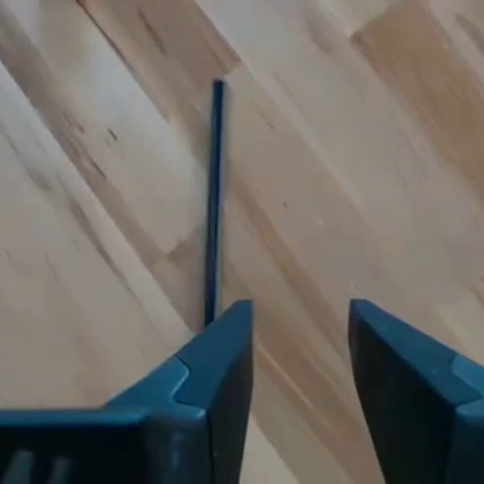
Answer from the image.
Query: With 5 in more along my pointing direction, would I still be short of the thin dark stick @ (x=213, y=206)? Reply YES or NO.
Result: NO
